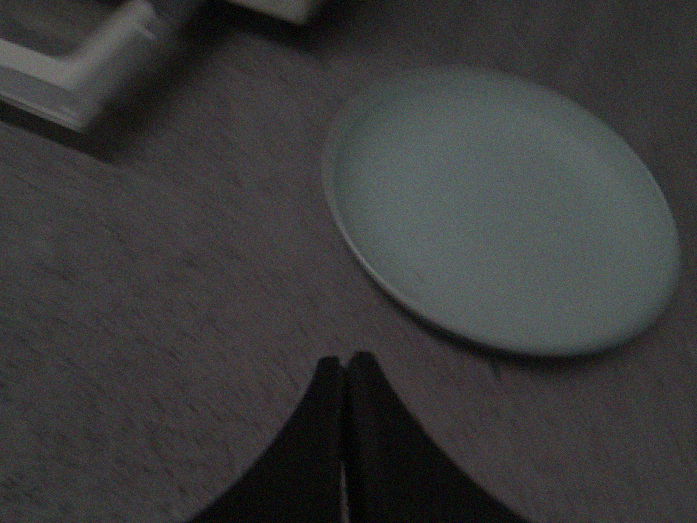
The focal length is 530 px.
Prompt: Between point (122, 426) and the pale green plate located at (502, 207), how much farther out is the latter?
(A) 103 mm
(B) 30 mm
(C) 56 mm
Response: (A)

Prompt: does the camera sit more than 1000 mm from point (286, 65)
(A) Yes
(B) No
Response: (B)

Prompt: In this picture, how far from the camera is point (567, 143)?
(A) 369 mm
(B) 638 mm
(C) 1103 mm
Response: (A)

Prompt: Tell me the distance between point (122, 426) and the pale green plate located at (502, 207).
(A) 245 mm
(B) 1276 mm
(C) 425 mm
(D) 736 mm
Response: (A)

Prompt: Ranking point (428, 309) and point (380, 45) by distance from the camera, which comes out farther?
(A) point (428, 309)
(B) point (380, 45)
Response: (B)

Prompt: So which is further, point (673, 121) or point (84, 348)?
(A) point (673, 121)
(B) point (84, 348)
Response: (A)

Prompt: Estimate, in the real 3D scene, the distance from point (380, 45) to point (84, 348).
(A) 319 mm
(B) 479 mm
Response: (A)

